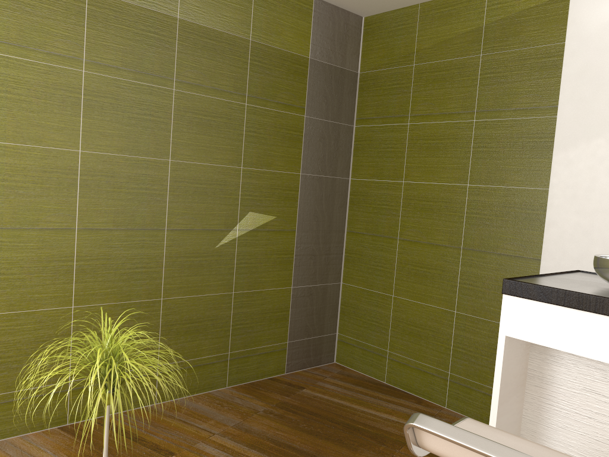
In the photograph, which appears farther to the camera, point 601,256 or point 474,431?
point 601,256

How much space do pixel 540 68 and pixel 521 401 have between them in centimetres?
202

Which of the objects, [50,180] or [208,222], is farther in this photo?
[208,222]

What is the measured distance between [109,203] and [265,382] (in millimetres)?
1692

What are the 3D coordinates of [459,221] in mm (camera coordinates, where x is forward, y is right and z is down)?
(3472, 1020, -49)

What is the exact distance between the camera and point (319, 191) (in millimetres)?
3981

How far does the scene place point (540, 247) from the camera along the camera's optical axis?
308 centimetres

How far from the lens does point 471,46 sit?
341 cm

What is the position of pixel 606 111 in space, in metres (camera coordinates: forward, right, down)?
(2.82, 1.62, -0.63)

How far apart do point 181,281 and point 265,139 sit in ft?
3.63

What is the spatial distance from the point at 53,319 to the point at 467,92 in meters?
2.83

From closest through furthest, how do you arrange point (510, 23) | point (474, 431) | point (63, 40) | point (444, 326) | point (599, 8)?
1. point (474, 431)
2. point (63, 40)
3. point (599, 8)
4. point (510, 23)
5. point (444, 326)

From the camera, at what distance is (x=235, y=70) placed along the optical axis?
3.38 meters

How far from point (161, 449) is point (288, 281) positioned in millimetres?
1507

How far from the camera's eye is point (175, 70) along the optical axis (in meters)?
3.10

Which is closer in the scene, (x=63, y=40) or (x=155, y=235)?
(x=63, y=40)

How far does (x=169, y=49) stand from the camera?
3.06 meters

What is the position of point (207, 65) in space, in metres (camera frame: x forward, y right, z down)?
(3.24, -0.60, -1.00)

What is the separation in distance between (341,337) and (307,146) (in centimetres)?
156

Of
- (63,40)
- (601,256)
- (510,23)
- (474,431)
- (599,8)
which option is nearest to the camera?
(474,431)

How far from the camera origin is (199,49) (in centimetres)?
319

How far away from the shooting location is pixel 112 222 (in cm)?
294

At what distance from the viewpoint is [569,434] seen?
186 centimetres
